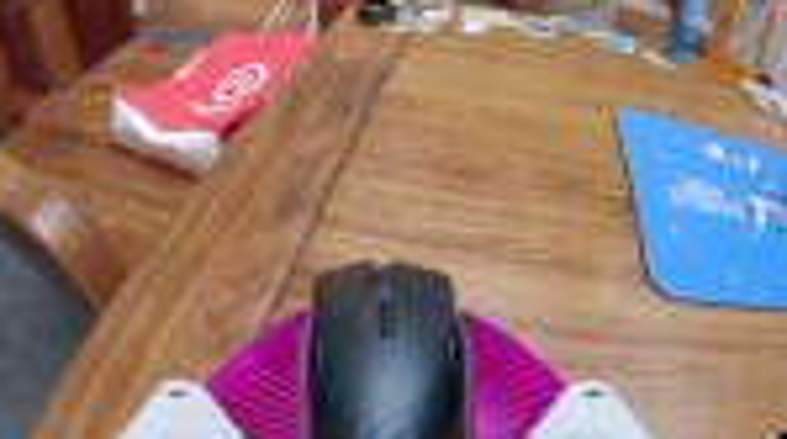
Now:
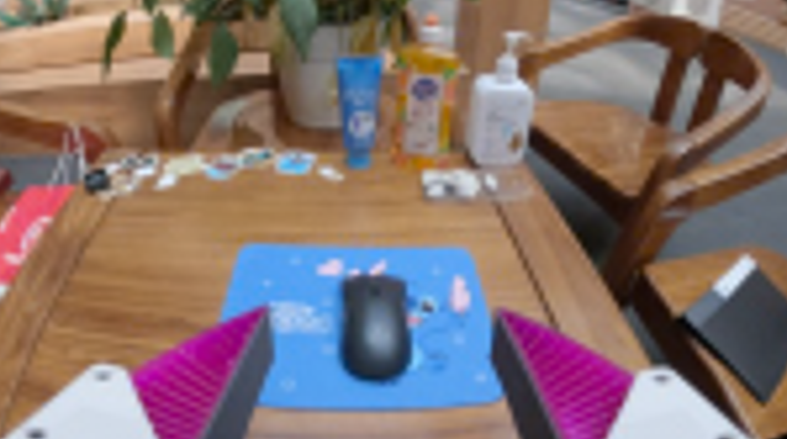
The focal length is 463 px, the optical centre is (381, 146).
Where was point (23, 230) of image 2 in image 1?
[217, 78]
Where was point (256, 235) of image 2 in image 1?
[618, 101]
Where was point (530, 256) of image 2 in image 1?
out of view
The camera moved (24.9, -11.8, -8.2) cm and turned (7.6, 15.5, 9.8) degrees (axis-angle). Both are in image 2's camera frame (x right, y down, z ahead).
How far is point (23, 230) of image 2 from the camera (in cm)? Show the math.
Same point in image 1: (217, 78)
Lens distortion: too large to triangulate
Estimated depth ≈ 65.4 cm
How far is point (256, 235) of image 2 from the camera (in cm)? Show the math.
Same point in image 1: (618, 101)
Lens distortion: too large to triangulate
Estimated depth ≈ 52.1 cm
